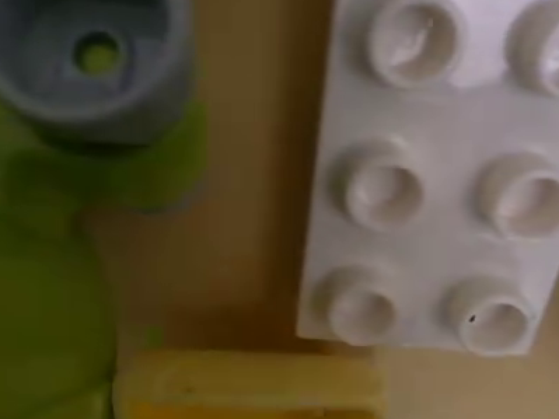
How far from the camera would you say the surface at 157,286 is in centimeters?
Approximately 8.3 cm.
Tell me how far into the scene the white studded brick seen at 454,121 sits, measured from the camera. Answer in centimeters.
Close to 6.2 cm.
Quick sanity check: the surface at 174,185 more than 10 cm out from the camera? (Y/N)
N
How far off is the surface at 159,307 from whoever took this picture in centimeters?
Maybe 8.5 cm.
Can you tell if the surface at 282,415 is more than 14 cm away from the camera? (Y/N)
N
What's the distance to the surface at 489,391 from the camera position in centimeters?
Maybe 9.3 cm.
I need to know: is the surface at 279,332 over 10 cm from the camera? (Y/N)
N
In three-dimensional space, how far apart are the surface at 282,415 and the white studded brick seen at 454,121 in centimeters?
About 4.0 cm, straight-line.
